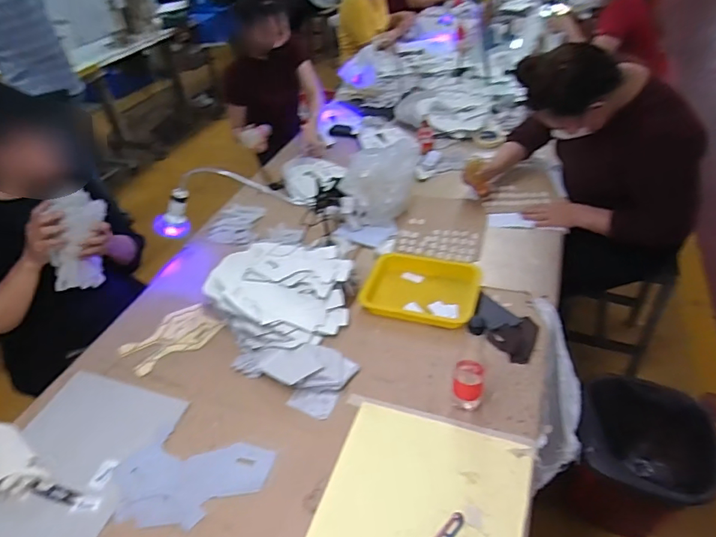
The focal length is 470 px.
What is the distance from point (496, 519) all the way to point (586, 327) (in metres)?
1.195

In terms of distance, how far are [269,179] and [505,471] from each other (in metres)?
1.123

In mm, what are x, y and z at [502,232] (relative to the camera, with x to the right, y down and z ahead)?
(389, -96, 1278)

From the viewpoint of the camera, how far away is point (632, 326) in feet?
5.921

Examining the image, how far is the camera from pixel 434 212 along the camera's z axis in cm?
135.2

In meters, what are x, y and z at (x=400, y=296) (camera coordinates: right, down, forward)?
(0.096, 0.065, 1.084)

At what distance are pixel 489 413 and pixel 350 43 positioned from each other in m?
2.102

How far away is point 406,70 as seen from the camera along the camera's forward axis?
2221mm

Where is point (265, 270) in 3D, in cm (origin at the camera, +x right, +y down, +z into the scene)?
(-20.7, 0.5, 105.8)

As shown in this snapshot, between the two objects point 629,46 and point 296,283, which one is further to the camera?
point 629,46

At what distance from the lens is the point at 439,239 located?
4.206 feet

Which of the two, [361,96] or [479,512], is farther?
[361,96]

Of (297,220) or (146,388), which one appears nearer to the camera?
(146,388)

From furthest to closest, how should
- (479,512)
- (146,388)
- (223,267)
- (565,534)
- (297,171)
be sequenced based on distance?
(297,171)
(565,534)
(223,267)
(146,388)
(479,512)

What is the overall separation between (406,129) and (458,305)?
0.894 meters

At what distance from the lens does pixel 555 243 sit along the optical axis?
1.221 meters

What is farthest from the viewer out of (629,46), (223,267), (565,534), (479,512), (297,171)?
(629,46)

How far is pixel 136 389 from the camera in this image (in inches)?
37.57

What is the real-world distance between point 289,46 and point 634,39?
4.287 feet

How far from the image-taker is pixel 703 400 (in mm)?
1658

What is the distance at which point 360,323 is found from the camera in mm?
1033

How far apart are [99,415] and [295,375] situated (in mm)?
384

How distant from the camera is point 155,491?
796 millimetres
